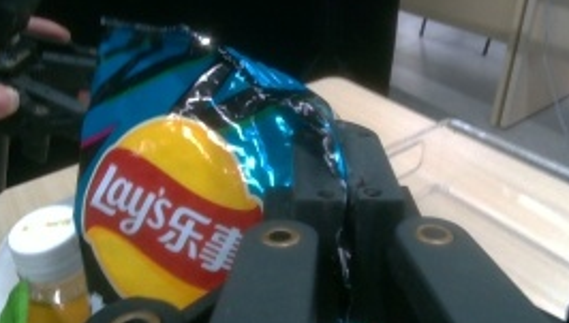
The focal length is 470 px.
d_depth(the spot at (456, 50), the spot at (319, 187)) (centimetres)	227.8
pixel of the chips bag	(178, 193)
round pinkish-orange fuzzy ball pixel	No round pinkish-orange fuzzy ball in view.
